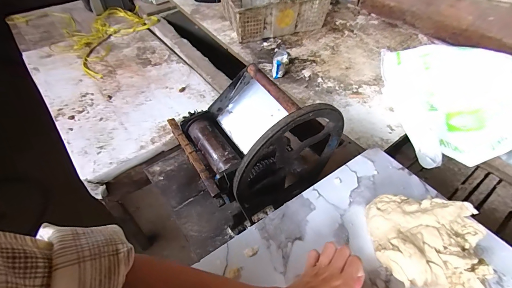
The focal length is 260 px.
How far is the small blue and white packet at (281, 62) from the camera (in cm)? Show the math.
Opposite edges: (282, 45), (279, 77)
Real span ≈ 13.1 cm
Span in pixels = sqrt((282 - 279)^2 + (77 - 45)^2) = 32 px
Depth = focal length * real span / span in pixels = 260 * 13.1 / 32 = 106.4 cm
